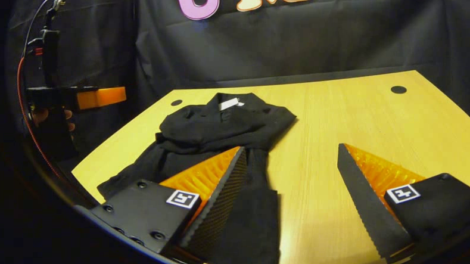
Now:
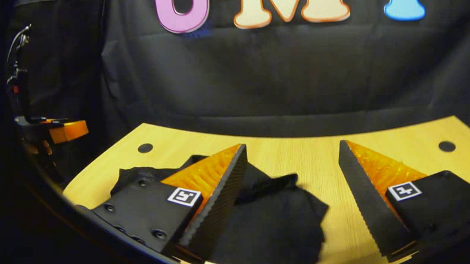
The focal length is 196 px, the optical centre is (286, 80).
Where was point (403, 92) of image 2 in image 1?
[371, 52]
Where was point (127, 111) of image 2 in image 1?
[157, 85]
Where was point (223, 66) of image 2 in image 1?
[232, 40]
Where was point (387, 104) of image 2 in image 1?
[358, 62]
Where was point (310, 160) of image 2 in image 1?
[285, 92]
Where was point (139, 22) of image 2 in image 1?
[167, 15]
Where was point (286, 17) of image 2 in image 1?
[272, 1]
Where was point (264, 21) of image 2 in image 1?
[257, 5]
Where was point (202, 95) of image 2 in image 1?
[219, 63]
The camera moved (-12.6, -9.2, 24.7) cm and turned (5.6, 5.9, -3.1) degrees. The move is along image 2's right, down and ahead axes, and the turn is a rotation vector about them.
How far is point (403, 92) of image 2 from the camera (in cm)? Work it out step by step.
In image 1: (371, 52)
Lens distortion: too large to triangulate
Depth ≈ 63.0 cm
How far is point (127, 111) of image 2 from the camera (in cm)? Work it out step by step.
In image 1: (157, 85)
Lens distortion: too large to triangulate
Depth ≈ 73.6 cm
